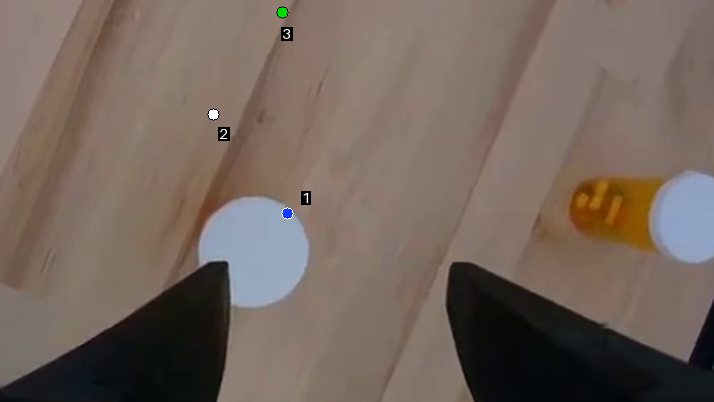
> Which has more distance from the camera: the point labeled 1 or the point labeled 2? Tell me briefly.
The point labeled 2 is farther.
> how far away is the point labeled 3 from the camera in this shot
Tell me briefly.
That's 27.4 cm.
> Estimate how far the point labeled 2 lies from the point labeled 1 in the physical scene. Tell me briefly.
About 8.4 cm.
